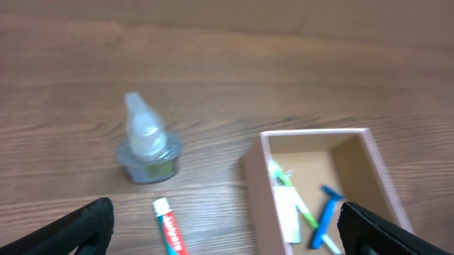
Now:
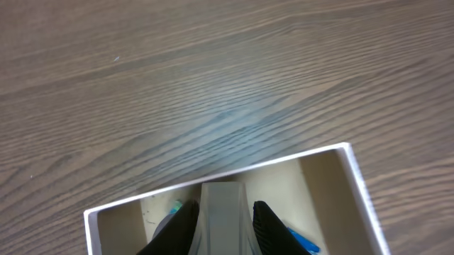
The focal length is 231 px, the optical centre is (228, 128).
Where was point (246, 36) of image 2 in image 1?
[301, 83]
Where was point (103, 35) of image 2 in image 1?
[225, 64]
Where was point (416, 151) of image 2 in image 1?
[388, 159]
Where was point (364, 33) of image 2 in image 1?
[360, 96]
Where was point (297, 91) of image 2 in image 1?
[327, 116]
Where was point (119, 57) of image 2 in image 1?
[234, 77]
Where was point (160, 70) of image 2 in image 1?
[256, 89]
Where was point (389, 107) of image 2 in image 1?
[373, 134]
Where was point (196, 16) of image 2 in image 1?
[275, 67]
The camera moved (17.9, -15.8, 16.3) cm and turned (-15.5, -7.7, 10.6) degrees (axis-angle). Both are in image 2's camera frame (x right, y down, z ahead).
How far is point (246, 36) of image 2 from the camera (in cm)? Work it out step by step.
Match in image 1: (301, 83)
Lens distortion: small
Corrected for the turn = (301, 83) rotated by (15.5, 7.7, -10.6) degrees = (329, -10)
Disparity in x = 329 - 246 = 83 px
Pixels from centre = 329 - 228 = 101 px
Depth = (focal length · move right - pixels from centre · move ahead) / disparity = (231 · 17.9 - 101 · 16.3) / 83 = (4134.9 - 1646.3) / 83 = 2488.6 / 83 = 30.0 cm
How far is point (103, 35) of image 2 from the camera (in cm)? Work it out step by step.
Match in image 1: (225, 64)
Lens distortion: small
Corrected for the turn = (225, 64) rotated by (15.5, 7.7, -10.6) degrees = (238, -12)
Disparity in x = 238 - 103 = 135 px
Pixels from centre = 238 - 228 = 10 px
Depth = (focal length · move right - pixels from centre · move ahead) / disparity = (231 · 17.9 - 10 · 16.3) / 135 = (4134.9 - 163) / 135 = 3971.9 / 135 = 29.4 cm
